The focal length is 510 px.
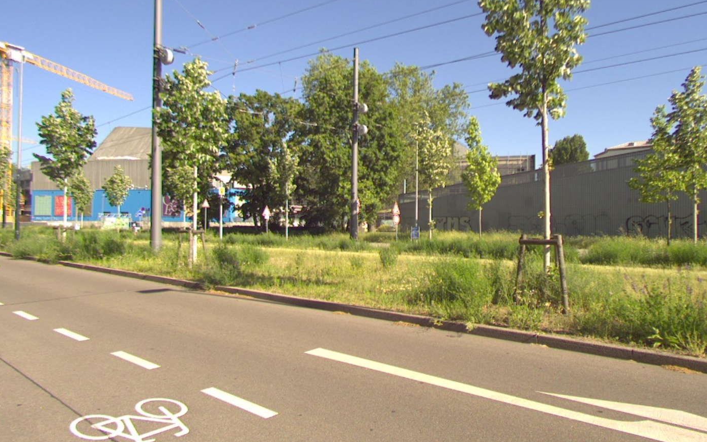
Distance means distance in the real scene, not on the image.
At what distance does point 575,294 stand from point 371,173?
40.8m

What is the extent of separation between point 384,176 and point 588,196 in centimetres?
1835

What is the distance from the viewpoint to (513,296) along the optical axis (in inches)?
317

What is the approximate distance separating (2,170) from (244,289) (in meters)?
25.7

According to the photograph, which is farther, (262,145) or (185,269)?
(262,145)

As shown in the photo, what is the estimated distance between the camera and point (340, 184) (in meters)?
44.4

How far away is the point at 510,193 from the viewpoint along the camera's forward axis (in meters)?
41.4

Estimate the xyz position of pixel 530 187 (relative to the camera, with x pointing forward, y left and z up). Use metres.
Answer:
(40.03, -14.24, 2.60)

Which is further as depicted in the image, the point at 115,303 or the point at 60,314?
the point at 115,303

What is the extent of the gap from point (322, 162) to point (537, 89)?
43901mm

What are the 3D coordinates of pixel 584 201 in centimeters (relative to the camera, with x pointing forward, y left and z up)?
(3670, -1717, 137)

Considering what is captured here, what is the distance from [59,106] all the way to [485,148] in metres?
26.2

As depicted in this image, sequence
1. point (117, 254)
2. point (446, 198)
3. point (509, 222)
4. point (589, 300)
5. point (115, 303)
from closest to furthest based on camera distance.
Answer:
point (589, 300) → point (115, 303) → point (117, 254) → point (509, 222) → point (446, 198)

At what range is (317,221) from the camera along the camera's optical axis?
56.1m

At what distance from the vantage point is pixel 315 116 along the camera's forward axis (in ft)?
163

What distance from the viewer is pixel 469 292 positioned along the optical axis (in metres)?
7.48

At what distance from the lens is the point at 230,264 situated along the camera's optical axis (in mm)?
12074

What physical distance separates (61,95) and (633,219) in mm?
34111

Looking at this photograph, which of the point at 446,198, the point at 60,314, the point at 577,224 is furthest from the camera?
the point at 446,198

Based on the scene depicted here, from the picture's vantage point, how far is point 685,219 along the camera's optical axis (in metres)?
31.8

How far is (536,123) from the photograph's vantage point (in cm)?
749

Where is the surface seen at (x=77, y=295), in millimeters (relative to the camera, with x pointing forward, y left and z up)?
(10426, 5442, -1432)

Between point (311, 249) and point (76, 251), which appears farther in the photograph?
point (311, 249)
